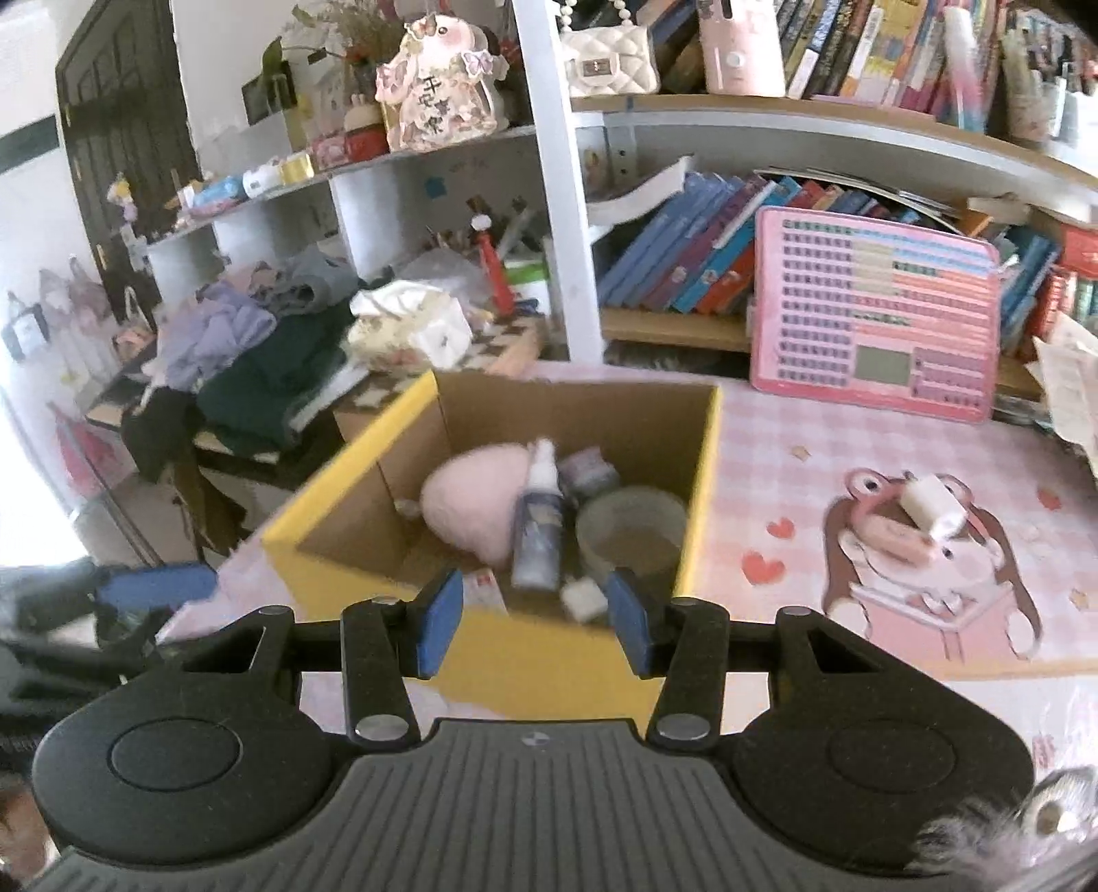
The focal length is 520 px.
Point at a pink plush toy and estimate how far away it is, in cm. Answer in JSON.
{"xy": [473, 500], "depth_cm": 36.7}
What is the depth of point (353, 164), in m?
0.684
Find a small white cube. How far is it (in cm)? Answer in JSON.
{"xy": [584, 597], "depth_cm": 32.6}
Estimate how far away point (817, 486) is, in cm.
40.9
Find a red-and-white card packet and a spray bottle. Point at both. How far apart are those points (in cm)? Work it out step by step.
Red-and-white card packet: pixel (484, 591), depth ≈ 35.9 cm
Spray bottle: pixel (540, 530), depth ≈ 35.6 cm
Gap across the image ≈ 6.0 cm
Depth gap = 35.9 − 35.6 = 0.3 cm
Total distance = √(gap across the image² + depth gap²) = √(6.0² + 0.3²) = 6.0 cm
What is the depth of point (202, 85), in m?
0.915
